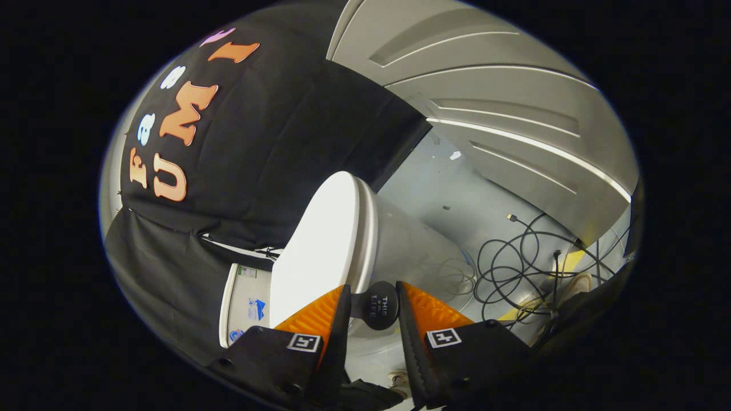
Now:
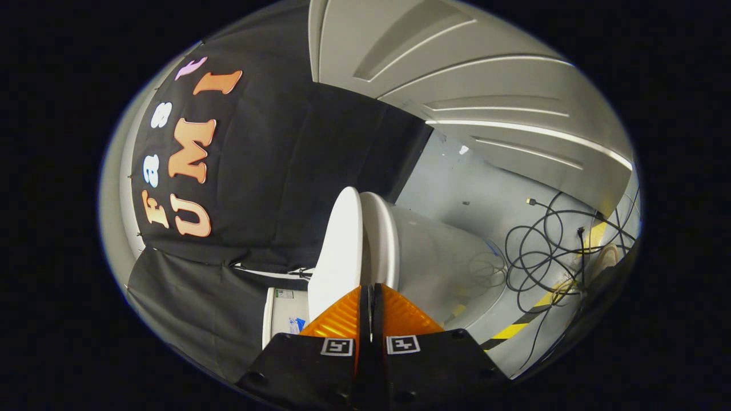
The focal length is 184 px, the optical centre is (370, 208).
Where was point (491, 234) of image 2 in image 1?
[467, 242]
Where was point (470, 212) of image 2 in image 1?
[449, 217]
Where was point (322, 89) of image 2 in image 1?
[331, 70]
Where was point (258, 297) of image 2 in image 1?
[220, 272]
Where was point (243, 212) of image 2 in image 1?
[221, 181]
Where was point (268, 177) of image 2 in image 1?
[254, 149]
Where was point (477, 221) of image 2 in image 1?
[453, 226]
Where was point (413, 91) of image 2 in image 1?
[424, 84]
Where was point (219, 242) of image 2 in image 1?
[191, 209]
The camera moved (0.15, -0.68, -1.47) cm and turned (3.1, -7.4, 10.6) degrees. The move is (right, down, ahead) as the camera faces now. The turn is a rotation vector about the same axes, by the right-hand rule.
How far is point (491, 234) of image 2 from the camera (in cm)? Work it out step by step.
In image 1: (467, 242)
Lens distortion: too large to triangulate
Depth by eye: about 44.2 cm
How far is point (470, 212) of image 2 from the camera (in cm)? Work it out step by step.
In image 1: (449, 217)
Lens distortion: too large to triangulate
Depth by eye: about 53.1 cm
